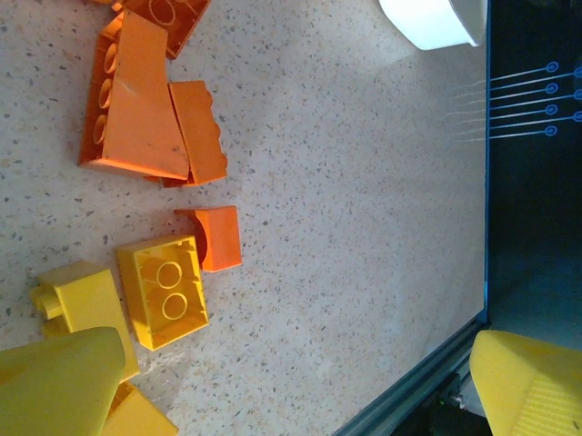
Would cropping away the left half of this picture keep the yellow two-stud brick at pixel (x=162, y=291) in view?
no
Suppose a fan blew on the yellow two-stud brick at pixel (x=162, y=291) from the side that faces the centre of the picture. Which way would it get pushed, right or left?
left
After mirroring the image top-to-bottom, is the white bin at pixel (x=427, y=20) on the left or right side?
right
